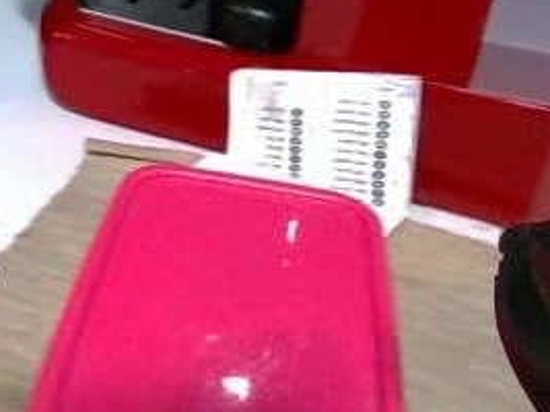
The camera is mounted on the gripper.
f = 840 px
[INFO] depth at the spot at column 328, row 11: 30.5 cm
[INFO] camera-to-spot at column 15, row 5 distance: 44.6 cm
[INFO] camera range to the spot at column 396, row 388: 15.0 cm
